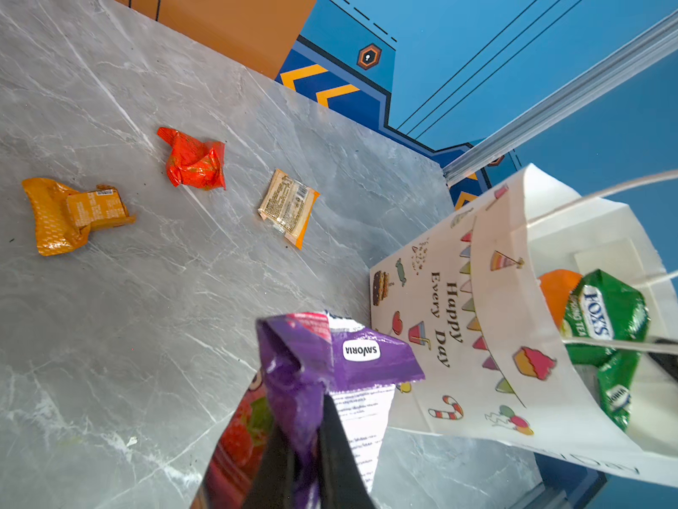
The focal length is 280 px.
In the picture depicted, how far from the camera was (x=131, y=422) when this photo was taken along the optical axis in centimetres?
23.0

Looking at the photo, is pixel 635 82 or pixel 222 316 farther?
pixel 635 82

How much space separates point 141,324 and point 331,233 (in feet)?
0.956

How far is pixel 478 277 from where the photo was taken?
9.82 inches

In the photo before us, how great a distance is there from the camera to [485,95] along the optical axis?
2.228 ft

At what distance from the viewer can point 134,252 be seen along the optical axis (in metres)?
0.273

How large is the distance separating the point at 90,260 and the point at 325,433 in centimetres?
29.2

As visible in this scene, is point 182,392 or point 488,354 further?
point 182,392

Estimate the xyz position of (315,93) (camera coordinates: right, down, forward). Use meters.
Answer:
(-0.051, -0.308, 0.576)

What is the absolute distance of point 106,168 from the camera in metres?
0.281

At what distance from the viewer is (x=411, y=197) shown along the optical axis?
67.8 centimetres

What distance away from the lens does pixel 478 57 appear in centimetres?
58.5

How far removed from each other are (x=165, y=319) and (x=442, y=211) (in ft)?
2.189

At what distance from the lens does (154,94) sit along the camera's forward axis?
345 millimetres

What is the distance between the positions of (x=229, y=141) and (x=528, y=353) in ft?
1.338

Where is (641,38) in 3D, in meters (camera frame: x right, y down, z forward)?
(0.575, -0.388, 0.613)

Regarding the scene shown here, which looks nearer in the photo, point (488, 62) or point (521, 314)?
point (521, 314)

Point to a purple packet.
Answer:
(297, 366)
